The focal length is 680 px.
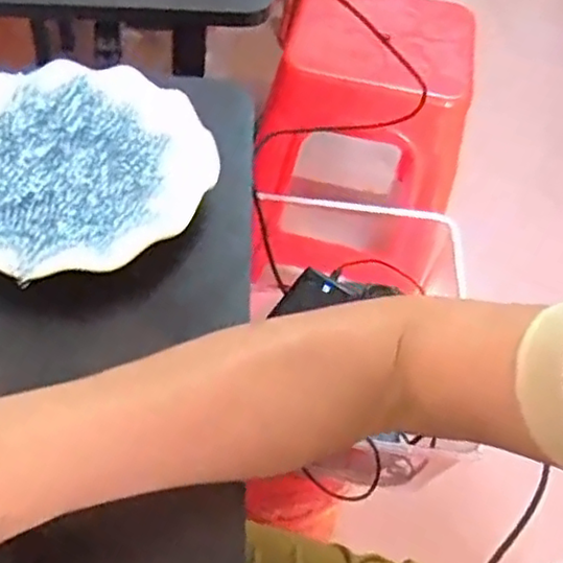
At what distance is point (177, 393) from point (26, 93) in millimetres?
264

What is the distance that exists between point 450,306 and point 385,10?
2.983 feet

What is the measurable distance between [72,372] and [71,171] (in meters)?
0.127

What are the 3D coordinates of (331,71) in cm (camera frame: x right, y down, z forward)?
(7.6, -33.2, 105.6)

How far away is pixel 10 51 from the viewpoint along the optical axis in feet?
1.844

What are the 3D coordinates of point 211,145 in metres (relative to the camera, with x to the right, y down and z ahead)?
(-0.047, -0.089, 0.436)

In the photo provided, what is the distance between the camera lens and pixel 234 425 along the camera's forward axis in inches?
12.03

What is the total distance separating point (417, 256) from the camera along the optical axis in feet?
4.024

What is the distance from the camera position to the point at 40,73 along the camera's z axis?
17.92 inches

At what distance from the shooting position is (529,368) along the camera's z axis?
0.921 ft

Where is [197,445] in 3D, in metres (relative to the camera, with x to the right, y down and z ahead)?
(-0.037, 0.070, 0.296)

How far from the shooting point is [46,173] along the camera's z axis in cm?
39.4

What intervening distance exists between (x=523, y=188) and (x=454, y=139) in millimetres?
708

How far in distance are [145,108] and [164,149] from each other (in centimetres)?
3.9

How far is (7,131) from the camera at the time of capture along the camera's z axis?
0.421 m

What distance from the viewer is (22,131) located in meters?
0.419

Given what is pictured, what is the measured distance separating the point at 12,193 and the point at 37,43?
9.93 inches

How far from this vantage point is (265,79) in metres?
1.859
